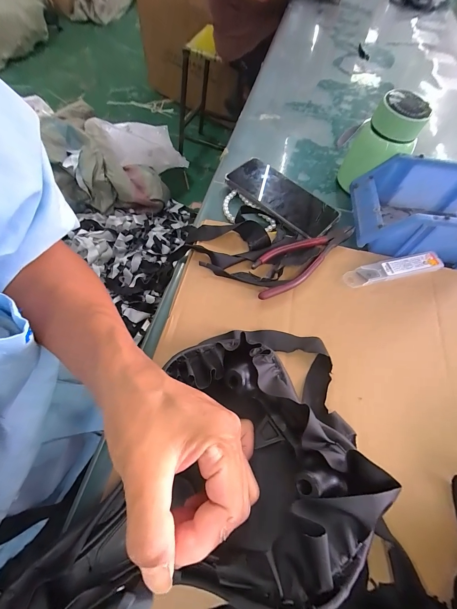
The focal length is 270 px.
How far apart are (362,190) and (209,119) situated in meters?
1.907

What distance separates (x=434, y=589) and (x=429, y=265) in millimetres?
309

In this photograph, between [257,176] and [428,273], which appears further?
[257,176]

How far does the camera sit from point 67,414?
0.336 meters

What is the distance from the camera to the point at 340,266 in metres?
0.338

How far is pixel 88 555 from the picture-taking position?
174mm

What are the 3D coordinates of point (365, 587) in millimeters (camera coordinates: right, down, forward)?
(102, 211, 200)

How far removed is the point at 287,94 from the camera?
579 mm

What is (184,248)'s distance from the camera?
33.4 centimetres

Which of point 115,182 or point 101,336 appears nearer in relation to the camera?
point 101,336

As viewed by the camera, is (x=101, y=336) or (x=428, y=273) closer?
(x=101, y=336)

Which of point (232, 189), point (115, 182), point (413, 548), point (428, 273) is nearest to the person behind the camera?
point (413, 548)

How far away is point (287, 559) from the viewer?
14.9 centimetres

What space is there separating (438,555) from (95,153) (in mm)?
1347

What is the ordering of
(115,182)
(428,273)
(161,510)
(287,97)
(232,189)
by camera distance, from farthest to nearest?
(115,182) > (287,97) > (232,189) > (428,273) > (161,510)

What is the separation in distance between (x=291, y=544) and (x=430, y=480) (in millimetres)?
159

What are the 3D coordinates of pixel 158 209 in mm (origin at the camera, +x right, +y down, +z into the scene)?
(-333, -452, 1279)

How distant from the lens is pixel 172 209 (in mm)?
1421

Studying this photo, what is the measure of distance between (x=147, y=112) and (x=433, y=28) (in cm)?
180.0

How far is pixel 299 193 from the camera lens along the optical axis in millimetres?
400

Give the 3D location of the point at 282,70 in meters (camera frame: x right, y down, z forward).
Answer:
(0.111, -0.484, 0.554)

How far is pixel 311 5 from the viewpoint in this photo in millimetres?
965

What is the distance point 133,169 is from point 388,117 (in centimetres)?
120.0
